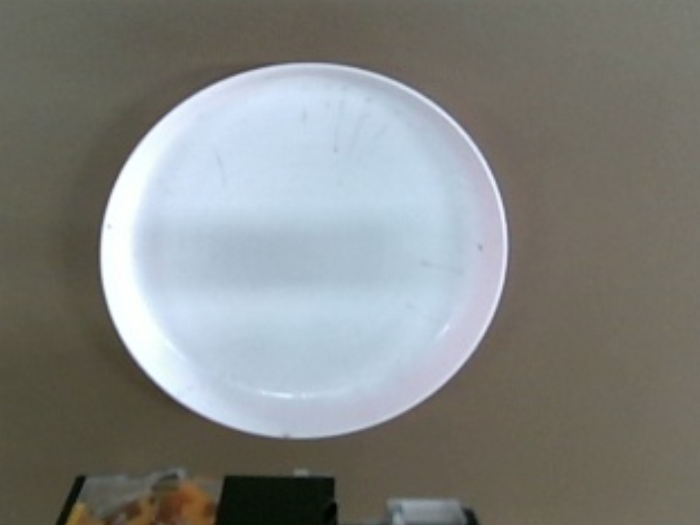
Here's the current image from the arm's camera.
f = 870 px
Query: Could you tell me whether the plate would fit into a gap 30 centimetres wide?
Result: yes
Query: What depth would a depth sensor at the camera report for the plate?
Result: 41 centimetres
